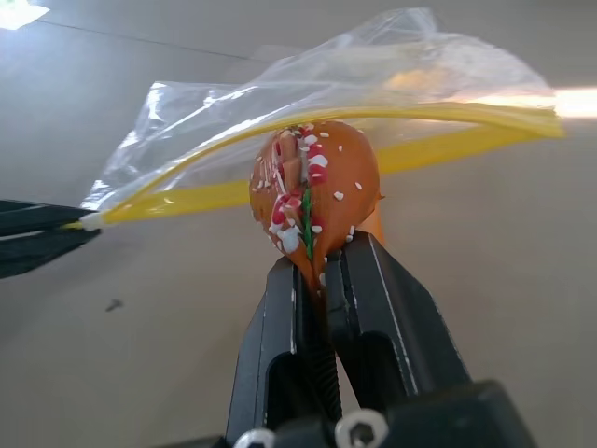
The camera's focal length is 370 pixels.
Is the surface at 87,52 out past 0.69 m from the camera? no
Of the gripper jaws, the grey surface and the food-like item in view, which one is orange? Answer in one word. Item
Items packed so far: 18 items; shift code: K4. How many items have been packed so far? 18 items
Which of these two is further from the camera: the orange snack at 312,191, the surface at 66,209? Answer in a sentence. I'd go with the surface at 66,209.
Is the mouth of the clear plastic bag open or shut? Open
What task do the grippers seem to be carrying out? Putting the food-like item into a bag
